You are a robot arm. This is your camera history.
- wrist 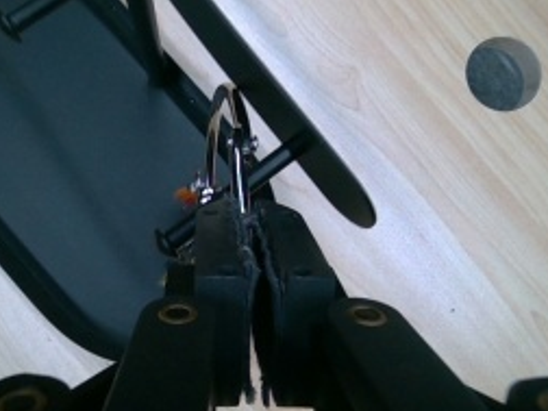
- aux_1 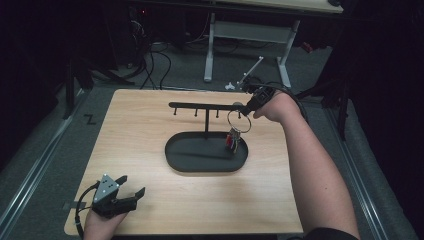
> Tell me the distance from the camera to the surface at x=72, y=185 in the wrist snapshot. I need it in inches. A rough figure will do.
11 inches
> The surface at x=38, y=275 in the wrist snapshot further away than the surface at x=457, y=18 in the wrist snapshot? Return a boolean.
false
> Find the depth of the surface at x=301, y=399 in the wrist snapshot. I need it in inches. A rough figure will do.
3 inches
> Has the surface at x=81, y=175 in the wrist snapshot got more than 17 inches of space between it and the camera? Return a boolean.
false
